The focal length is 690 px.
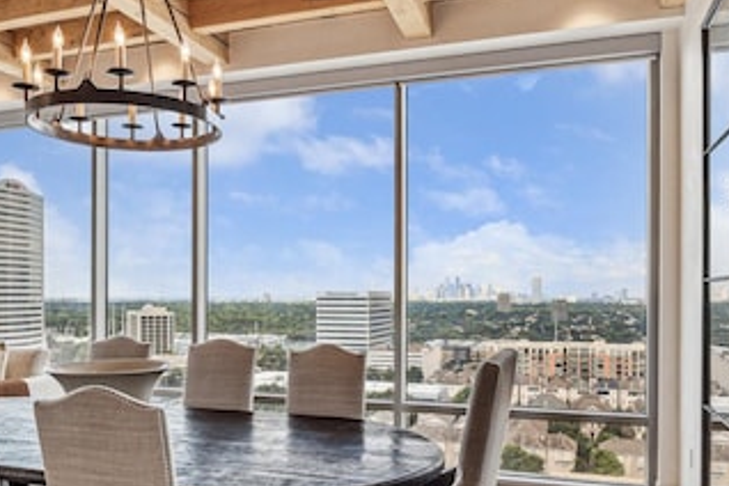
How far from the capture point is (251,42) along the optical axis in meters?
4.98

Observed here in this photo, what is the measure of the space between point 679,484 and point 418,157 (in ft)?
8.72

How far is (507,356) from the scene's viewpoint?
6.86ft

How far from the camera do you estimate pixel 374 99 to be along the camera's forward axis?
4973 mm

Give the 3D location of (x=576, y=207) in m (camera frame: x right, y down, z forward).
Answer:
(1.38, -0.22, 4.53)

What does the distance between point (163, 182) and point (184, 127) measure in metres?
2.67

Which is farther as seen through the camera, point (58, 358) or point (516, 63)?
point (58, 358)

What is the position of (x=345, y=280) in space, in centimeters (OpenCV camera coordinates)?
(-14, 28, 498)

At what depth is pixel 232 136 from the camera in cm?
535

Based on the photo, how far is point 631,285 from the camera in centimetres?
438

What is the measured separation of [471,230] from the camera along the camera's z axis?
4710mm

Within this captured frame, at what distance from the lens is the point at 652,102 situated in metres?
4.39

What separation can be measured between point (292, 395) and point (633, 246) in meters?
2.42

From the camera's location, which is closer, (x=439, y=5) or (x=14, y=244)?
(x=439, y=5)

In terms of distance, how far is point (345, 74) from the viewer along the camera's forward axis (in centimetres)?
493

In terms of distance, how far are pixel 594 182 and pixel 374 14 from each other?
1.80 meters

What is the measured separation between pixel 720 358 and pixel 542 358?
4.78 ft

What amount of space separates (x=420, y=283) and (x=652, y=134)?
1740mm

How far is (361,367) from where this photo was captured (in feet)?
10.8

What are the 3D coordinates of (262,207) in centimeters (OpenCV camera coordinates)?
(-78, -26, 526)
